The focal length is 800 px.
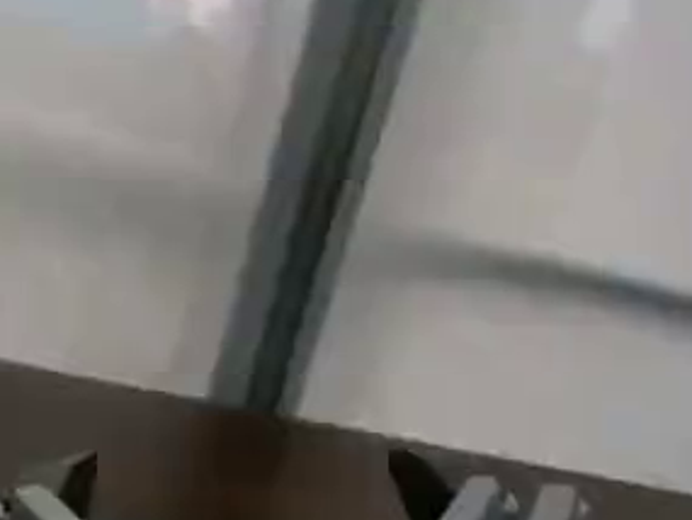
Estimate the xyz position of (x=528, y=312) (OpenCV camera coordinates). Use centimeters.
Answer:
(18.5, 5.5, 88.0)

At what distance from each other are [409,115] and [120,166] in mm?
280

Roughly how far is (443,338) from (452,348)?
1.6 cm

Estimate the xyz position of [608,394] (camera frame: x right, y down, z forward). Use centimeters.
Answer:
(27.9, 14.7, 92.7)

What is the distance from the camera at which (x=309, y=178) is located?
2.566 feet

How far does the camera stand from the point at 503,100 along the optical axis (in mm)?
807

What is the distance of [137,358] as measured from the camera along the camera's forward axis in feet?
2.572

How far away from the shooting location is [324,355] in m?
0.842

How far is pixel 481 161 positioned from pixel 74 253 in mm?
408

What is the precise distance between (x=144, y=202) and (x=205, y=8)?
187mm

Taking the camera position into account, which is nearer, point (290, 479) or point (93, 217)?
point (290, 479)

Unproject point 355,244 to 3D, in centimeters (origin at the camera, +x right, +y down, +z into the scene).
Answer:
(0.6, -1.5, 81.7)

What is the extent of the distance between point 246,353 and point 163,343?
0.086m

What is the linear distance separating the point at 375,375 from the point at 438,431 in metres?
0.096

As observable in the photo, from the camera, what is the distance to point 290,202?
31.03 inches

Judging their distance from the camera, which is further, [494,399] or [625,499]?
[494,399]

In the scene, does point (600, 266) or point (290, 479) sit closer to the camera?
point (290, 479)

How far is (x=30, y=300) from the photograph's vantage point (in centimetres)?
73.9

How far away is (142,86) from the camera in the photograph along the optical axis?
0.718 m

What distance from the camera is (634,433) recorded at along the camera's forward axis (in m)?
0.950

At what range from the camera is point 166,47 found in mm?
714
